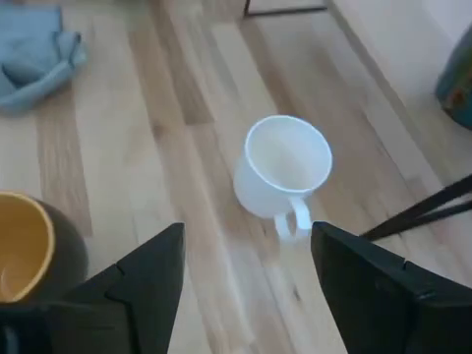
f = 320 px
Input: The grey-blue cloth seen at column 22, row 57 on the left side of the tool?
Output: Yes.
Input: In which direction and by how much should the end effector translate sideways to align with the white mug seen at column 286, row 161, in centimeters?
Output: It's 6.5cm right.
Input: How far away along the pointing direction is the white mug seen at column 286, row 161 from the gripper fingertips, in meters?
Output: Around 0.247m forward.
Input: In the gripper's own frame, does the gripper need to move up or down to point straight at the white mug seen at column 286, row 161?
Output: Move the gripper down.
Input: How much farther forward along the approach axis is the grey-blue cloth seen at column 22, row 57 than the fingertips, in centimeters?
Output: 31.2cm or so.
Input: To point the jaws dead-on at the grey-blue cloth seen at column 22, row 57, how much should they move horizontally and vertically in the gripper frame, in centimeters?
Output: You'd move 24.8cm left and 5.8cm up.
